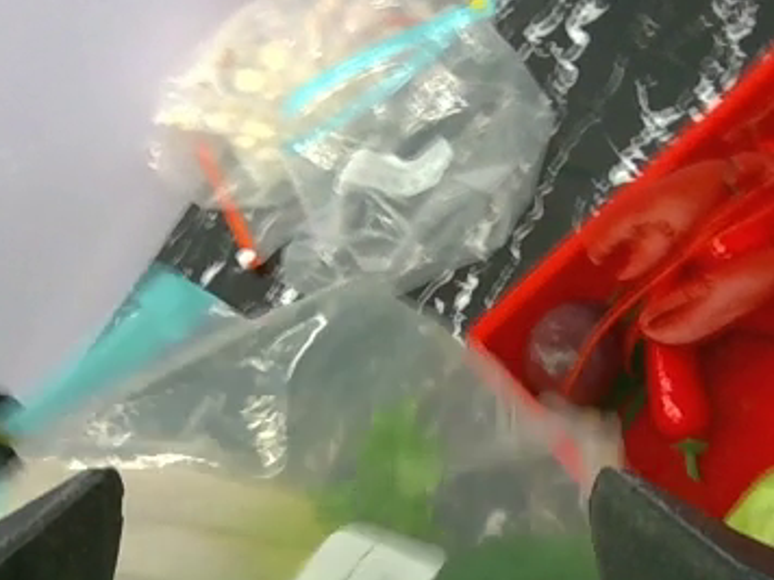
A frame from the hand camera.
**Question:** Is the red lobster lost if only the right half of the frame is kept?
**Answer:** no

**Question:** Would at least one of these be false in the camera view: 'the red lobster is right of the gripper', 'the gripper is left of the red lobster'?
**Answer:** no

